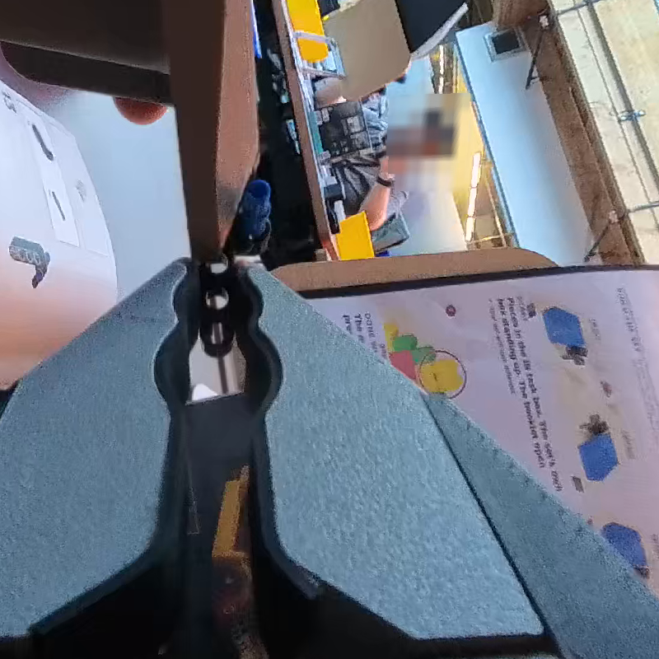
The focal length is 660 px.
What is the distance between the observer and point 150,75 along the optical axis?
14.9cm

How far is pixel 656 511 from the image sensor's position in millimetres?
440

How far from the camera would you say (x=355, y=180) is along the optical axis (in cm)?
229.1

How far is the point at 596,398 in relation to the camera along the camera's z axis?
0.445 metres

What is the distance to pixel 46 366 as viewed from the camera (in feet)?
0.315

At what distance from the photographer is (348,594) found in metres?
0.069

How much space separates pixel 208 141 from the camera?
0.411 feet

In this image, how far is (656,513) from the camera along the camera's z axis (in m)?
0.440
